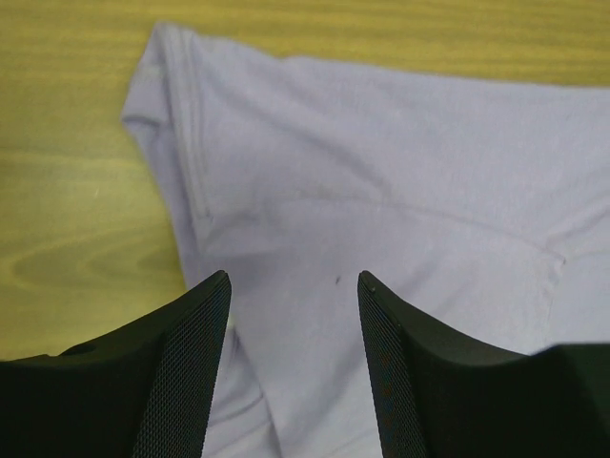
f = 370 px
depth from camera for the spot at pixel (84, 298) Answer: 19 centimetres
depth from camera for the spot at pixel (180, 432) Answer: 9 centimetres
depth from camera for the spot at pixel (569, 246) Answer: 25 centimetres
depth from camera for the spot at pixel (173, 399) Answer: 9 centimetres
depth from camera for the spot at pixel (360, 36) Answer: 20 centimetres
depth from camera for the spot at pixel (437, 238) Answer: 23 centimetres
